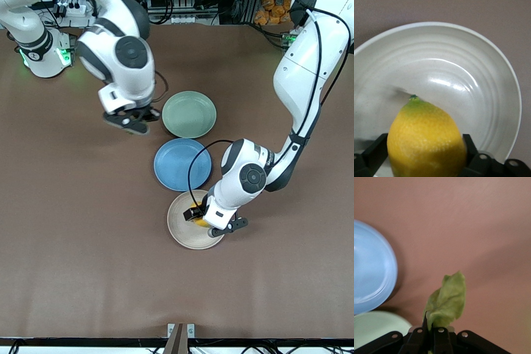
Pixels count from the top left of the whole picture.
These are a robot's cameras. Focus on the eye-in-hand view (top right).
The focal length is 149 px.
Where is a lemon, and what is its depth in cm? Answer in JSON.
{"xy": [426, 138], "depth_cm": 9.7}
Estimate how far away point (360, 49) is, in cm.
9.9
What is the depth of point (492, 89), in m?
0.162
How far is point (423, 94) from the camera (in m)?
0.145
